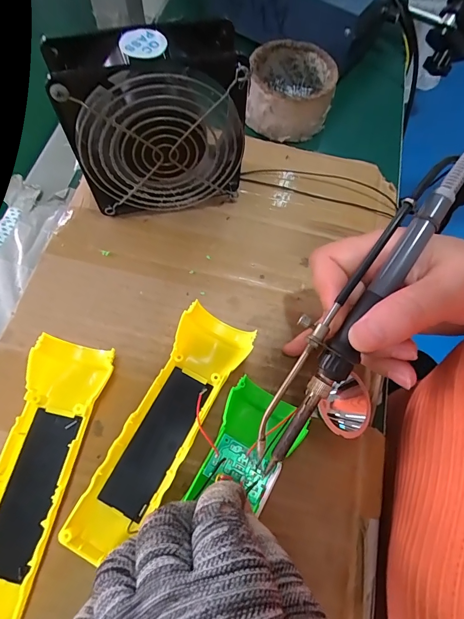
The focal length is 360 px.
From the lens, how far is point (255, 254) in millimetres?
303

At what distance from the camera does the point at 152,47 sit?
0.707 ft

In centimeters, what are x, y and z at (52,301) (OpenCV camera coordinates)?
(-13.8, -0.6, 27.8)

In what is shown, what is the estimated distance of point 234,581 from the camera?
0.124 metres

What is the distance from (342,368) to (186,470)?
124mm

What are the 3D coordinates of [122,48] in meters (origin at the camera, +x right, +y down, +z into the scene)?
(-0.065, -0.154, 0.213)

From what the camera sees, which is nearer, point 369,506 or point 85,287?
point 369,506

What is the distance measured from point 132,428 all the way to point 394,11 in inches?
19.93

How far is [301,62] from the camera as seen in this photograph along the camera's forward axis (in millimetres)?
375

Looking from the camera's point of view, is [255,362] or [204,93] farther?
[255,362]

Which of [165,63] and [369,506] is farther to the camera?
[369,506]

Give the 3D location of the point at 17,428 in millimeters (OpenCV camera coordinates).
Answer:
(-132, 73, 221)

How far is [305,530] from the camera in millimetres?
227

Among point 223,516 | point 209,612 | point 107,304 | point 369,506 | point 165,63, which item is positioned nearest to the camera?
point 209,612

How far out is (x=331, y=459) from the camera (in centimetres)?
24.2

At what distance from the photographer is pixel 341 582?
0.220 m

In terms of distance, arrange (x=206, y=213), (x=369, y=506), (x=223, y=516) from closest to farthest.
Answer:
(x=223, y=516)
(x=369, y=506)
(x=206, y=213)

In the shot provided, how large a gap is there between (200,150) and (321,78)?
199 mm

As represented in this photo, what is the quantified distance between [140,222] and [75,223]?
54 millimetres

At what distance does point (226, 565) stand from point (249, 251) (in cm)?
22.5

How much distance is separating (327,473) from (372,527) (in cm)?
4.3

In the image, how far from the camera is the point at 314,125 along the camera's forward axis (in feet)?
1.170

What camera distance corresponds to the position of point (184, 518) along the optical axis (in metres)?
0.159
